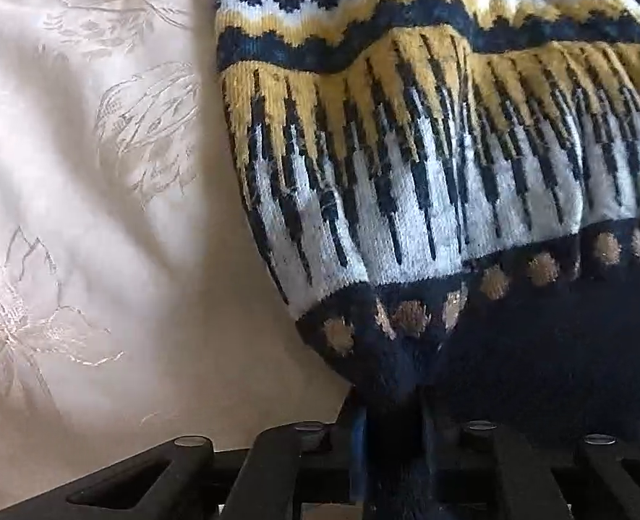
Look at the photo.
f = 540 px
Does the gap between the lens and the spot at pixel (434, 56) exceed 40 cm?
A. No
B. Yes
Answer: A. No
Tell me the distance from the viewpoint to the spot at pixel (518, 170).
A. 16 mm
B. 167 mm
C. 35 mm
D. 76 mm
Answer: B. 167 mm
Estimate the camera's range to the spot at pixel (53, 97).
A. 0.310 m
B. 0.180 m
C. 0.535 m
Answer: B. 0.180 m
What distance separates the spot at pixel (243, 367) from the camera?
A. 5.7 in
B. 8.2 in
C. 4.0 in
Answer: A. 5.7 in
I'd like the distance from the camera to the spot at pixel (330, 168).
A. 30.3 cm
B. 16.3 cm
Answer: B. 16.3 cm
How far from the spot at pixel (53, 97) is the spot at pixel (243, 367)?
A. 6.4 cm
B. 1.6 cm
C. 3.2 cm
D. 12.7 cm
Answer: D. 12.7 cm
